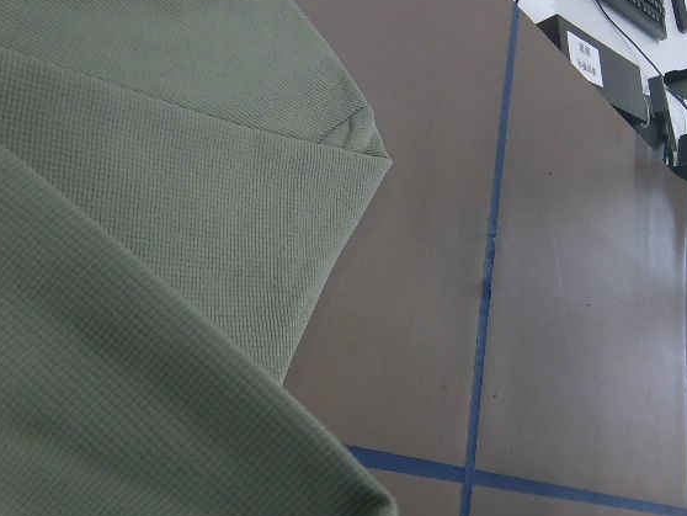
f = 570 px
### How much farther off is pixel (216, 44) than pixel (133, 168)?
3.8 centimeters

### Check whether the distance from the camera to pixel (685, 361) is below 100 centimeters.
yes

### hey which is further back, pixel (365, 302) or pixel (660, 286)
pixel (660, 286)

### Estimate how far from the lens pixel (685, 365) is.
66.5 centimeters

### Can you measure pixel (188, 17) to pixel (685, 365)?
65.4 centimeters

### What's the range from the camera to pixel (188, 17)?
28.4 centimeters

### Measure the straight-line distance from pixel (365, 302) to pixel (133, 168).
15.2 centimeters

